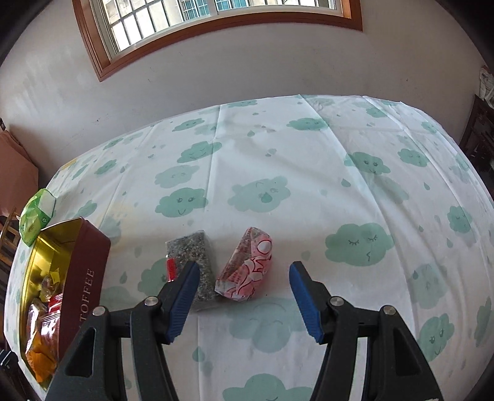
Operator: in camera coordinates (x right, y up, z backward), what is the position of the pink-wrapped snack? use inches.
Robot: (0.1, -1.5, -4.8)
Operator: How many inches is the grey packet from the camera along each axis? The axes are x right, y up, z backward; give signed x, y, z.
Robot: (-1.5, -1.3, -5.5)
